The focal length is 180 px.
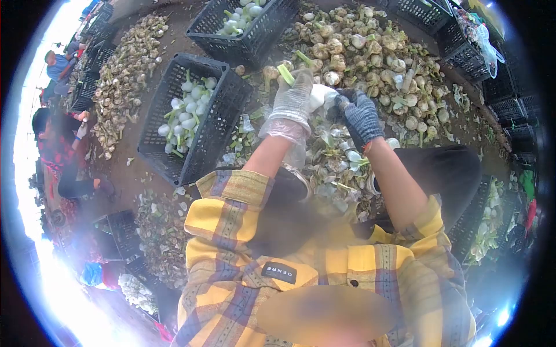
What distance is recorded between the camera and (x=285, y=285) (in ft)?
0.647

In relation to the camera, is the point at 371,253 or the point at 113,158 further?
the point at 113,158

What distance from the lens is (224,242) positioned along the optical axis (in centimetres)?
23.0

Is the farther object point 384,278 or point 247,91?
point 247,91

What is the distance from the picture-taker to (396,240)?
0.257 meters

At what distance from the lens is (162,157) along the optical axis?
62.1 cm

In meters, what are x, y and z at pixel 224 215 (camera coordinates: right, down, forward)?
(-0.076, 0.064, 0.250)

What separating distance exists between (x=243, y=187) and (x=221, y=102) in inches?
16.05

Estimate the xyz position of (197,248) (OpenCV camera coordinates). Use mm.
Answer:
(-120, 116, 234)

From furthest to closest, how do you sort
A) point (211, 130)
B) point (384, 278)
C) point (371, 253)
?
point (211, 130)
point (371, 253)
point (384, 278)

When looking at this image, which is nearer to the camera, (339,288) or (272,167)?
(339,288)

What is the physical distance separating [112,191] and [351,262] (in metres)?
1.554

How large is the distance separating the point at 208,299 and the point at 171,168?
1.926 ft

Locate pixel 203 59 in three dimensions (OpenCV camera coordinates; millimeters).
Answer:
(-244, -376, 477)

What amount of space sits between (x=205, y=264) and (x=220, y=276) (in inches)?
1.26

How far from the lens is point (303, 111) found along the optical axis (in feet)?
0.836

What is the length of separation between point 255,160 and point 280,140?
0.049 meters

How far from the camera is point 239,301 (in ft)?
0.540

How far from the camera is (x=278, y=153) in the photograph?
0.278 m

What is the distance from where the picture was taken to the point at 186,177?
0.567m

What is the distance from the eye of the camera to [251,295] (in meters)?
0.187

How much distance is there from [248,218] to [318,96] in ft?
0.749

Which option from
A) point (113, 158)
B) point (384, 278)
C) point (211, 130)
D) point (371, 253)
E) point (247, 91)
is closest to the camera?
point (384, 278)
